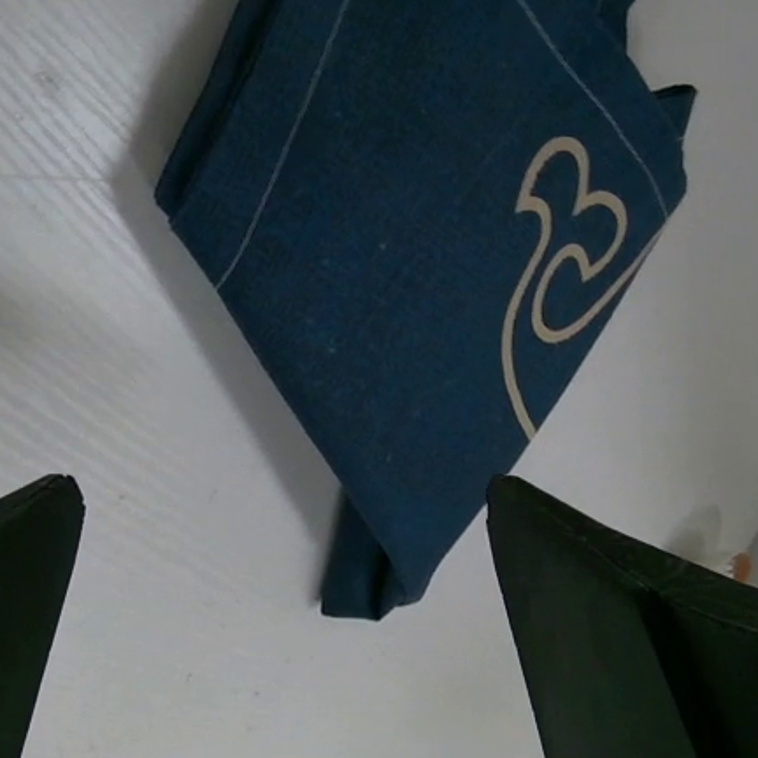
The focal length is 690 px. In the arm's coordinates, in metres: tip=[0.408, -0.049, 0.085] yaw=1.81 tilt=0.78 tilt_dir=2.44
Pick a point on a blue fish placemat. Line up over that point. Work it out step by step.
Blue fish placemat: at (421, 183)
Spot straight below the gripper: (136, 385)
Offset right in the picture ≈ 0.085 m
Offset up in the picture ≈ 0.051 m
Picture right, in the arm's axes = (cos(yaw), sin(yaw)) = (cos(1.81), sin(1.81)) = (-0.237, 0.972)
Picture up, in the arm's axes = (-sin(yaw), cos(yaw)) = (-0.972, -0.237)
Move = offset right * picture right + offset up * picture up = 0.085 * (-0.237, 0.972) + 0.051 * (-0.972, -0.237) = (-0.070, 0.071) m
Target = tip + move = (0.408, -0.049) + (-0.070, 0.071) = (0.338, 0.022) m
Length of the move = sqrt((-0.070)^2 + 0.071^2) = 0.100 m
Lined up before the move (within 0.02 m)? 0.100 >= 0.02, so no
